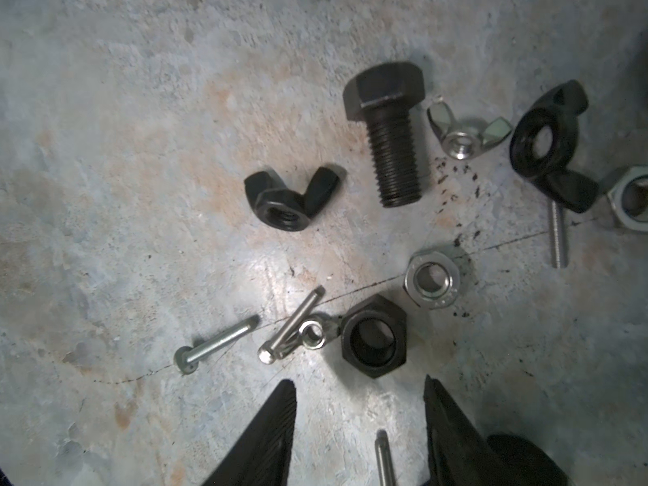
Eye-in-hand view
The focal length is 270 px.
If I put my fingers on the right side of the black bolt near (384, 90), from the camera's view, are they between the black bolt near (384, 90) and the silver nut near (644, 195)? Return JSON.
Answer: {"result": "yes"}
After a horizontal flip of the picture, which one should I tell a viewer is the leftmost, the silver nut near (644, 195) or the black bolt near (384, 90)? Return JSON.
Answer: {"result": "the silver nut"}
